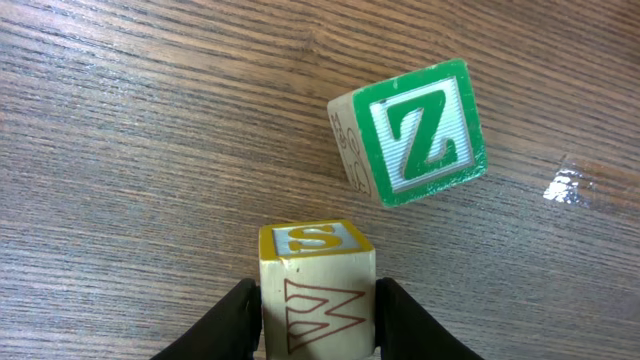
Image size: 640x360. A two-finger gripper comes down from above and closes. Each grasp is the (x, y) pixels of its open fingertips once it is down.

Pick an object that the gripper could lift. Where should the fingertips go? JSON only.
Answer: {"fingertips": [[351, 50], [412, 211]]}

